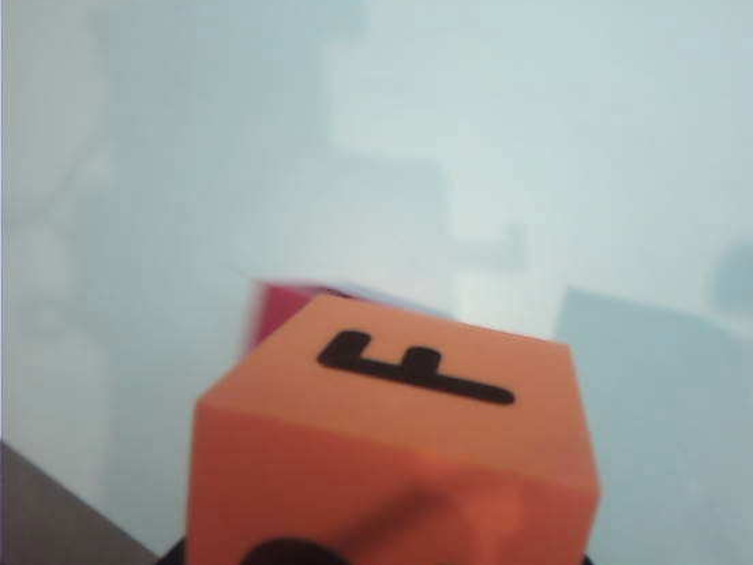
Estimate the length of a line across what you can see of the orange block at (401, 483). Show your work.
Real size ≈ 5.2 cm
Edges: (191, 440), (592, 522)
Apparent size = √((592 - 191)² + (522 - 440)²) = 409 px
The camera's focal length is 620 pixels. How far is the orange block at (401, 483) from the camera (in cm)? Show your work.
Distance from the camera = focal length × real size / apparent size = 620 × 5.2 / 409 = 7.9 cm
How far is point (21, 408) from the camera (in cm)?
30.8
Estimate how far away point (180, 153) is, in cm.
28.3
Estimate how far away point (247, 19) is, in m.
0.272
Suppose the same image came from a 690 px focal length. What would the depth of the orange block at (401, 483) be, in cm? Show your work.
Distance from the camera = focal length × real size / apparent size = 690 × 5.2 / 409 = 8.8 cm
